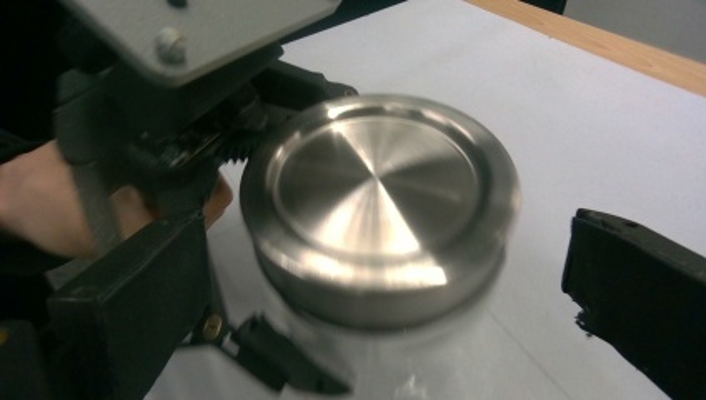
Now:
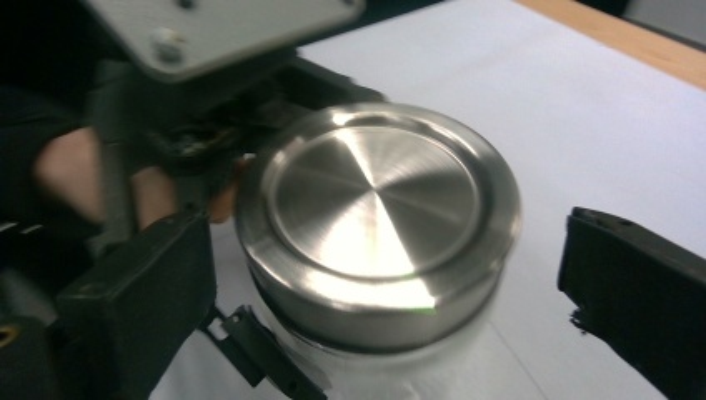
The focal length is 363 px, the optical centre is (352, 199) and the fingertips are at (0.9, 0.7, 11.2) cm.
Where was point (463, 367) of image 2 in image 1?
[471, 352]
